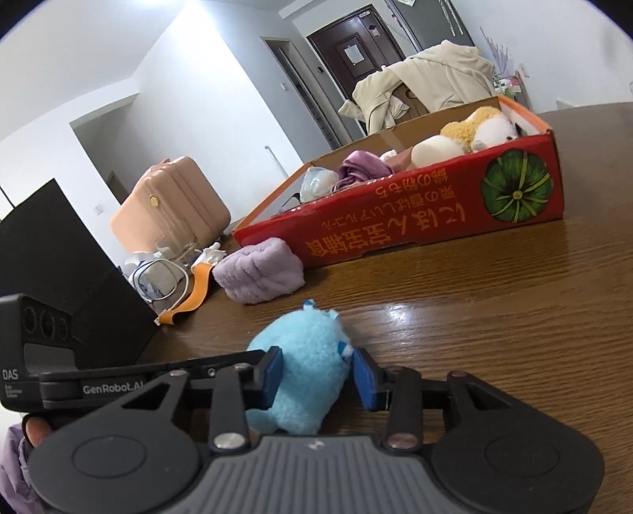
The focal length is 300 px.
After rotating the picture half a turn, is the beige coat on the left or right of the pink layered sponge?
left
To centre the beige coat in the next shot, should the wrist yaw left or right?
right
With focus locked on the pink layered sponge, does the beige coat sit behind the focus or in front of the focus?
behind the focus
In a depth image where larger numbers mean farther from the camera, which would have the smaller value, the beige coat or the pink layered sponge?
the pink layered sponge
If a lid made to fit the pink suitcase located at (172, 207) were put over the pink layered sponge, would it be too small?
no
